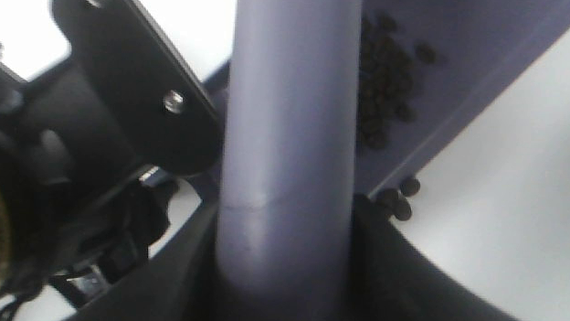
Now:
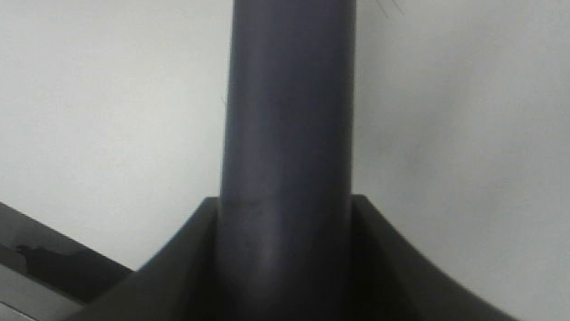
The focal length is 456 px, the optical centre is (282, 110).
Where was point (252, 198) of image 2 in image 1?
moved
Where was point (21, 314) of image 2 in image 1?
out of view
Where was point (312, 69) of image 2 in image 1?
moved
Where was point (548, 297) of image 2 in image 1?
out of view
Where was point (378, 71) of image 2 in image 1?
out of view
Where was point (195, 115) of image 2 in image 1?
out of view
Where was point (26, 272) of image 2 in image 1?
out of view
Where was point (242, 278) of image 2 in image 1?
moved
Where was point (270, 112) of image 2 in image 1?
moved
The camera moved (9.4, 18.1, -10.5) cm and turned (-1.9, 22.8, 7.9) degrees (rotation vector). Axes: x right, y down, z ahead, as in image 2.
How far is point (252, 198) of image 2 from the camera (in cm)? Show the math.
In image 1: it moved, so can't triangulate
Depth by eye ~ 9.3 cm
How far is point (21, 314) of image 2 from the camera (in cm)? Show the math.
In image 1: out of view, so can't triangulate
Depth by eye ~ 33.6 cm
